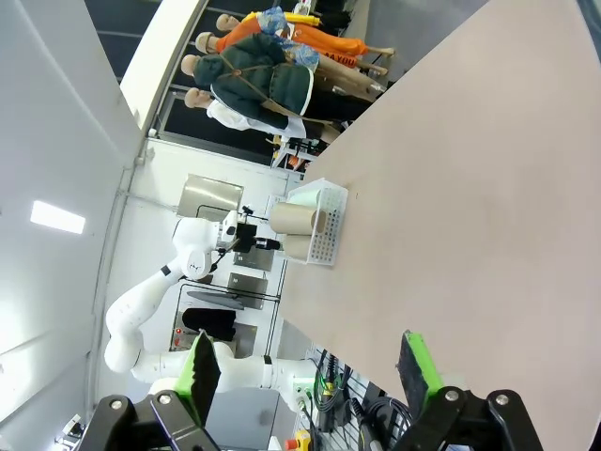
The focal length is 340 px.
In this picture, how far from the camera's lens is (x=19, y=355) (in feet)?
6.400

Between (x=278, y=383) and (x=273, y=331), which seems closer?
(x=278, y=383)

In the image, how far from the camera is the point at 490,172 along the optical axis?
14.40 inches

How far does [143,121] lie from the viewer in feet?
12.305

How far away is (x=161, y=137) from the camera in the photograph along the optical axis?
13.694ft

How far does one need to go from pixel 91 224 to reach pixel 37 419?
7.082 feet

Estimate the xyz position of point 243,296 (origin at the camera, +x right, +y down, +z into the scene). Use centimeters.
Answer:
(-74.5, 75.8, 432.3)

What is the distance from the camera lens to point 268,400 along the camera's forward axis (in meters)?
3.978

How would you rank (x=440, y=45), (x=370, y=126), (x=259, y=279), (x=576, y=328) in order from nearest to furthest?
1. (x=576, y=328)
2. (x=440, y=45)
3. (x=370, y=126)
4. (x=259, y=279)

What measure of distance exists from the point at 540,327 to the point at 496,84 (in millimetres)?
308

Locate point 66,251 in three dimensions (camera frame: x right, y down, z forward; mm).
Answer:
(-2208, 129, 2678)

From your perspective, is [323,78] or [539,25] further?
[323,78]

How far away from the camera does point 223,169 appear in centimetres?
442.6

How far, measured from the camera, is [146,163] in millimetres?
4139

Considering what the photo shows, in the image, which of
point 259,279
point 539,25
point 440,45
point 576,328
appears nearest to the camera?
point 576,328

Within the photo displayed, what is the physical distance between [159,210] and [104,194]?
0.925 meters

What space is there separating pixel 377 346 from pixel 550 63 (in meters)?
0.482

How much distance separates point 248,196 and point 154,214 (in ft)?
4.168

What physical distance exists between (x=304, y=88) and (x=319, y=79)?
399mm

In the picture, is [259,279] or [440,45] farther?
[259,279]

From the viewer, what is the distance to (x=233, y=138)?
4.430 metres

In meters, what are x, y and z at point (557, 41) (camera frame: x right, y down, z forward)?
(0.288, -0.220, 0.258)

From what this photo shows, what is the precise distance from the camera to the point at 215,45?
2.098 meters
